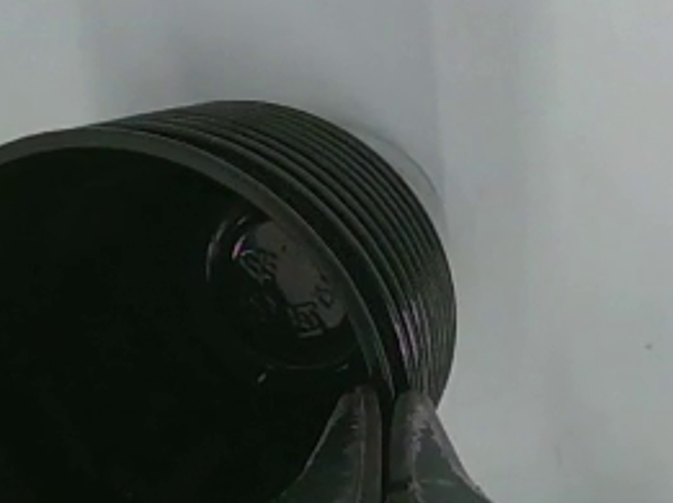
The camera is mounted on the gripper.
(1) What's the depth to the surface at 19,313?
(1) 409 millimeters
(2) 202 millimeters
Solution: 2
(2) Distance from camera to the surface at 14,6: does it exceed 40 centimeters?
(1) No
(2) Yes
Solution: 1
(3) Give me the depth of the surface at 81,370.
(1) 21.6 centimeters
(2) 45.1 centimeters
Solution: 1
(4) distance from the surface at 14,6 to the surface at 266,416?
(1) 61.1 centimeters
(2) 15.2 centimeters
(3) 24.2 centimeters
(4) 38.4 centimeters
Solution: 2
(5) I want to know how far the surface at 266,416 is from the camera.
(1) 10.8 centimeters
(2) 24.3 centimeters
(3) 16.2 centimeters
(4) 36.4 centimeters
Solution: 2
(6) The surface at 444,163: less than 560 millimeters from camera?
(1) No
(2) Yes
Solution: 2
